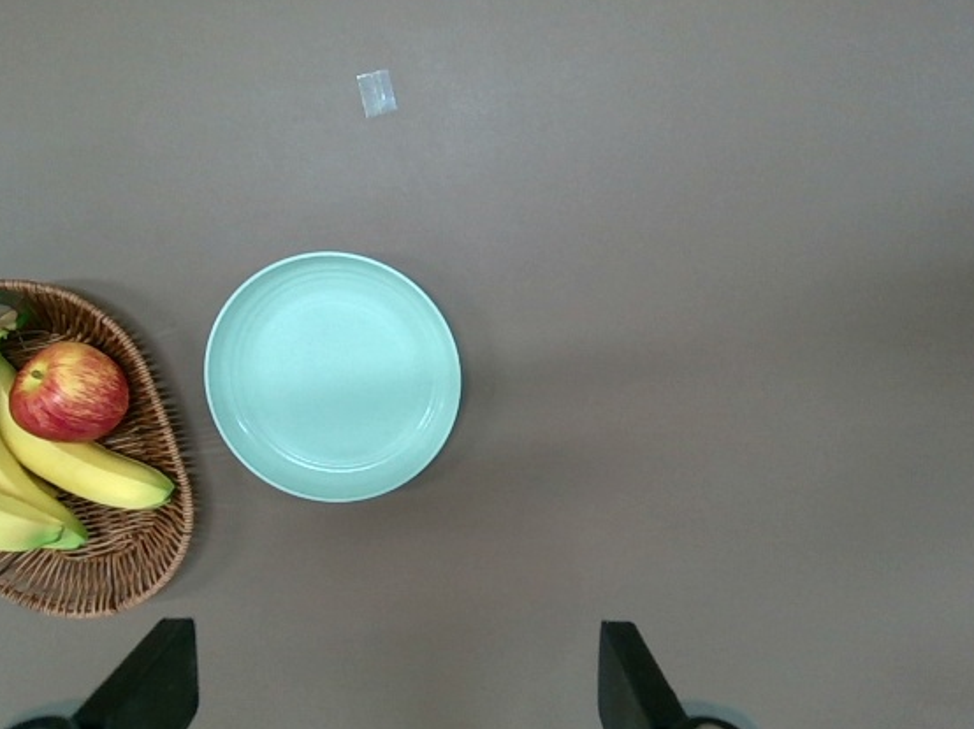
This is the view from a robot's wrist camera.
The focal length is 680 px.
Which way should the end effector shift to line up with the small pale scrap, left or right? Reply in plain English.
To grasp the small pale scrap, the jaws have to slide left.

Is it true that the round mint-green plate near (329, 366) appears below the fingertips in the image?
No.

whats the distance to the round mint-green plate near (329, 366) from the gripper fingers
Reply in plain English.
From the fingertips, the distance to the round mint-green plate comes to 15.6 inches.

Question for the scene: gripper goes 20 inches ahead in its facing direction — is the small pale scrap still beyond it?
No

